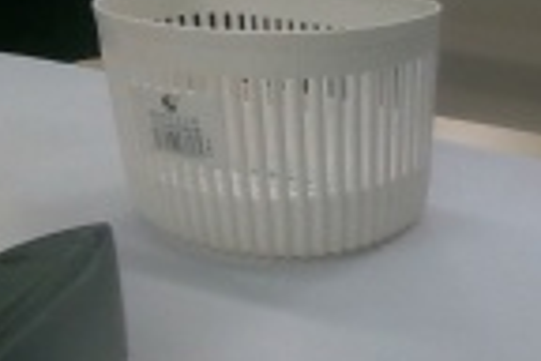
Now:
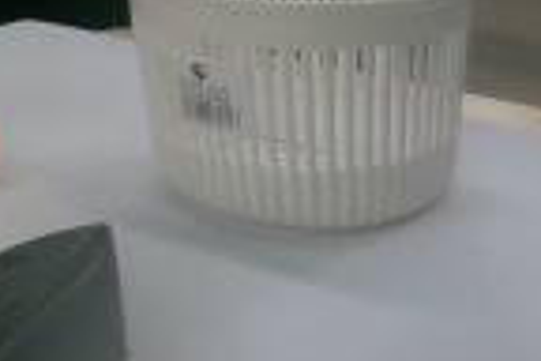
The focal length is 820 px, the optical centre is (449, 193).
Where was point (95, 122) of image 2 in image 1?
[67, 154]
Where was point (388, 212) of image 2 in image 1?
[362, 238]
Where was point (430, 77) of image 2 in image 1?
[400, 103]
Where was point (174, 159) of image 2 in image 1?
[146, 191]
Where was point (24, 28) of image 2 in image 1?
out of view
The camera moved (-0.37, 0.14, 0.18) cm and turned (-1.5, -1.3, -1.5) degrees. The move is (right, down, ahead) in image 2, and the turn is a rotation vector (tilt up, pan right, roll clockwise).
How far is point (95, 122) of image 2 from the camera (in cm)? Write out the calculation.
Same point in image 1: (67, 154)
Lens distortion: small
Corrected for the turn = (67, 154) rotated by (1.5, 1.3, 1.5) degrees = (90, 123)
Parallax in x = 90 − 95 = -5 px, too small to triangulate
Estimated depth ≈ 46.9 cm
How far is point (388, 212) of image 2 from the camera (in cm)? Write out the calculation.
Same point in image 1: (362, 238)
Lens distortion: small
Corrected for the turn = (362, 238) rotated by (1.5, 1.3, 1.5) degrees = (380, 214)
Parallax in x = 380 − 388 = -8 px, too small to triangulate
Estimated depth ≈ 35.8 cm
